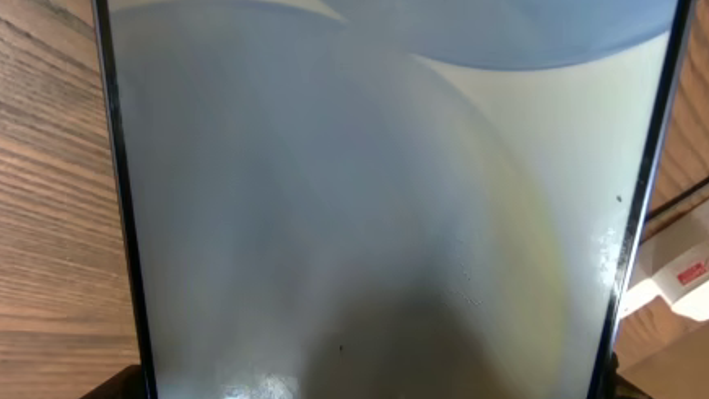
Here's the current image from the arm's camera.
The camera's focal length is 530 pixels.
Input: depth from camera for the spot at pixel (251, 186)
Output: 7.2 cm
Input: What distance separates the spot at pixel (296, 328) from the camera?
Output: 7.8 cm
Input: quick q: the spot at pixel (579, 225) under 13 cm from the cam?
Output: Yep
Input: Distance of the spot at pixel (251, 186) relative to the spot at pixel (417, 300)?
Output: 2.8 cm
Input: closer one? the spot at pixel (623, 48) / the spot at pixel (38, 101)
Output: The spot at pixel (623, 48)
